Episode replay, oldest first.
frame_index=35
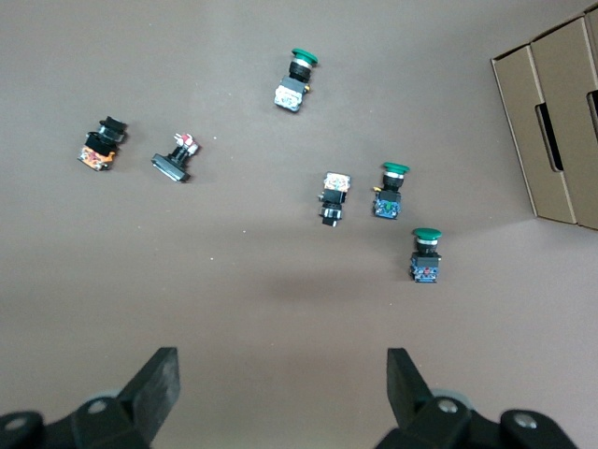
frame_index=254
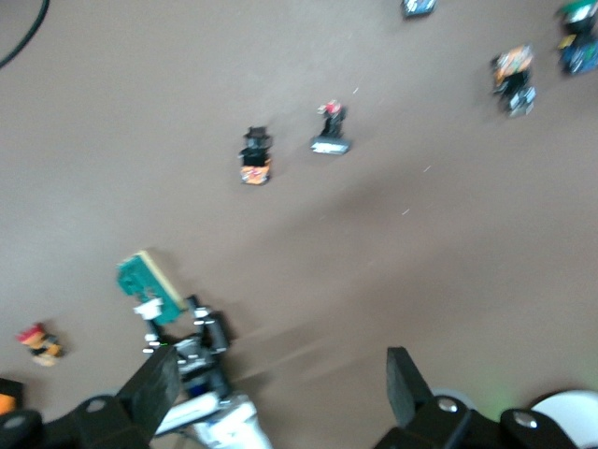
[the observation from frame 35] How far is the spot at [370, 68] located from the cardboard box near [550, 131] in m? roughly 0.245 meters
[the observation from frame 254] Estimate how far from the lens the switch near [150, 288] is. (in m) roughly 0.566 meters
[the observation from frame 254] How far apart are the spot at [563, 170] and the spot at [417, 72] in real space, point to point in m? roughly 0.243 meters
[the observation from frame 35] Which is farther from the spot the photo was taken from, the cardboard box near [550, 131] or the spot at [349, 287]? the spot at [349, 287]
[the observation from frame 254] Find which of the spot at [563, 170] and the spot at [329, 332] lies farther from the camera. the spot at [329, 332]
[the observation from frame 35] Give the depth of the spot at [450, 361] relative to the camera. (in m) roughly 0.586 meters
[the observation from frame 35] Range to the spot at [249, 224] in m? roughly 0.553 meters
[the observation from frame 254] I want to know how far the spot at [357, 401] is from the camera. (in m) roughly 0.648 meters
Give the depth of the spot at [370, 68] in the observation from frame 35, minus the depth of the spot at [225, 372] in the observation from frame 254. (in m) -0.142 meters
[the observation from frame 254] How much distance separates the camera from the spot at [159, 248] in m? roughly 0.578 meters
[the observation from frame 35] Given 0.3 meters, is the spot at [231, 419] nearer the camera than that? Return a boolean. false
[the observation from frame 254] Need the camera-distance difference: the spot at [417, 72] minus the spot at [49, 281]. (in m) roughly -0.156 meters
